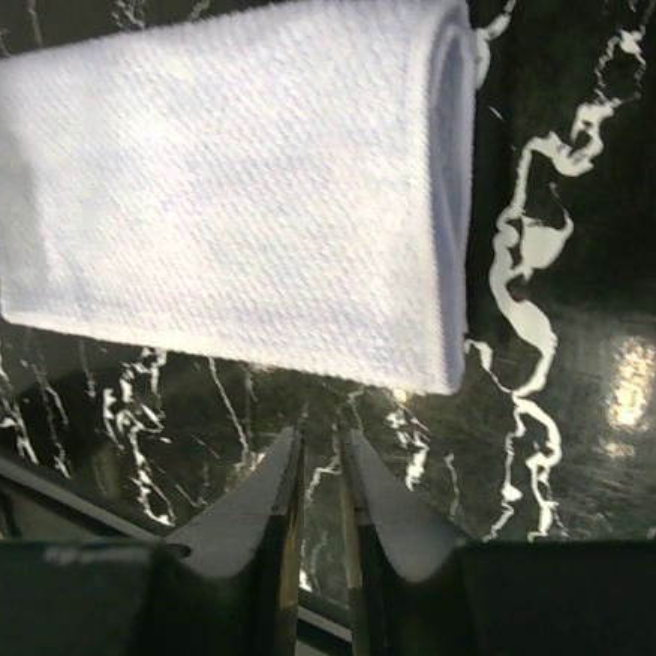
the white towel at column 240, row 186 depth along approach from fingertips (inches):
4.5
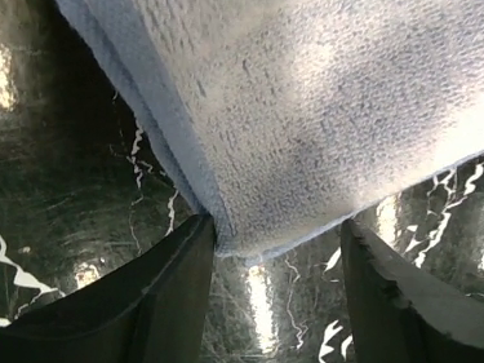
the towel at column 320, row 29 depth along approach from fingertips (inches):
0.8
